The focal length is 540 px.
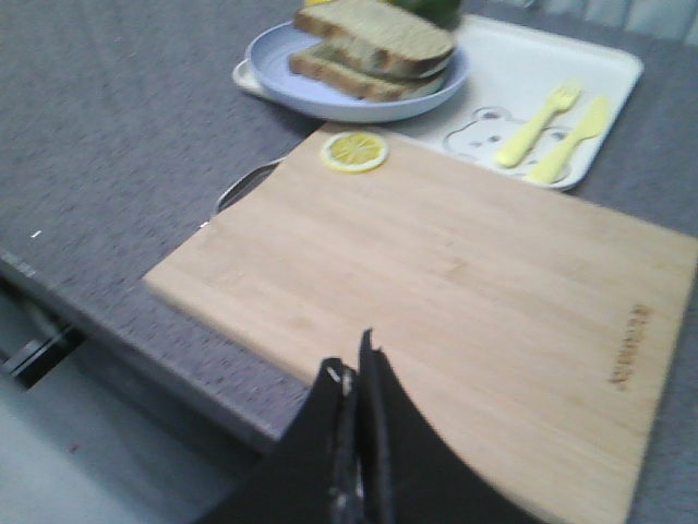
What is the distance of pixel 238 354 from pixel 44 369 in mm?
390

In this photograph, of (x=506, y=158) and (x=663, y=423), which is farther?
(x=506, y=158)

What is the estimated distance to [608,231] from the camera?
404 millimetres

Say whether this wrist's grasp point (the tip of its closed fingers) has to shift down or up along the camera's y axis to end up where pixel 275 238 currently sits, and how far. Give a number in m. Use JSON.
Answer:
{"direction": "up", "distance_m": 0.040}

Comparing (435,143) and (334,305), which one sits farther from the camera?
(435,143)

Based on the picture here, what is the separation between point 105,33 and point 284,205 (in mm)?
435

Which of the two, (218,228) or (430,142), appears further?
(430,142)

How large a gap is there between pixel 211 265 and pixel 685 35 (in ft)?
2.08

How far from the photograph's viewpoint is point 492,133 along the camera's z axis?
521 millimetres

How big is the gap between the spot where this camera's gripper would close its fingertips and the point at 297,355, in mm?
223

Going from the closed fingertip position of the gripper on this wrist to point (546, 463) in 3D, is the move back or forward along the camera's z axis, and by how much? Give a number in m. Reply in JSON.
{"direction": "forward", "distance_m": 0.167}

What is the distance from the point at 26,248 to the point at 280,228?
0.659 feet

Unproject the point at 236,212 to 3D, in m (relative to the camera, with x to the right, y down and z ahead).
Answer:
(-0.086, -0.029, 0.424)

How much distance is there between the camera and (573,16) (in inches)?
27.85

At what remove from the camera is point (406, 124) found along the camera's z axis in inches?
20.96

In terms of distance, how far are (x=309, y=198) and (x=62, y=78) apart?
0.37m

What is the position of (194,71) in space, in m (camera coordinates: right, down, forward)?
(-0.173, -0.203, 0.618)

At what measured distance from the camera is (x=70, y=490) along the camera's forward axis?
107.8 centimetres

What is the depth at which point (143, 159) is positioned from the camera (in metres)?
0.50

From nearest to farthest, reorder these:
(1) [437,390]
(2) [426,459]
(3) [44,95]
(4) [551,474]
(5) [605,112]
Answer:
(2) [426,459]
(4) [551,474]
(1) [437,390]
(5) [605,112]
(3) [44,95]

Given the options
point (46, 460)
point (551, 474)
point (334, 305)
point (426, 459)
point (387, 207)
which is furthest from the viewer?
point (46, 460)

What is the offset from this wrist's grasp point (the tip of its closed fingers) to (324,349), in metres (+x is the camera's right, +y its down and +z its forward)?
(-0.016, 0.031, 0.219)

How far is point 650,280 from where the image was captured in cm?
37.0

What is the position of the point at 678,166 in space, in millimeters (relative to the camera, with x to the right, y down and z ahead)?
(300, -74, 487)

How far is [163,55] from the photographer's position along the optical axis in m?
0.65

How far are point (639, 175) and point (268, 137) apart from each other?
0.34m

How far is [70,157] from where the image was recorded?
505 millimetres
